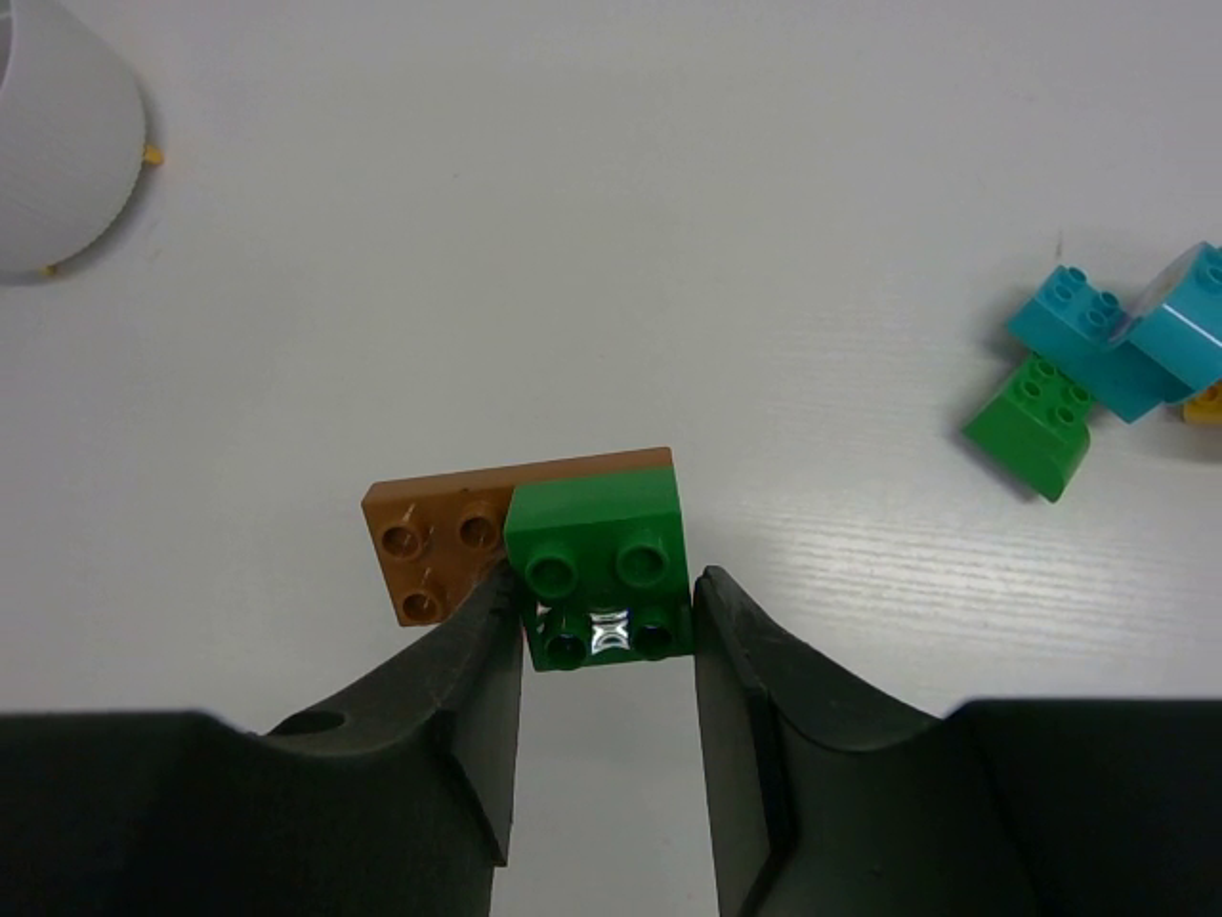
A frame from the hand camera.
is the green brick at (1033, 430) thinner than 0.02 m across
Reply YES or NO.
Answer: NO
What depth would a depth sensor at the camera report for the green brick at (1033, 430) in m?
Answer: 0.291 m
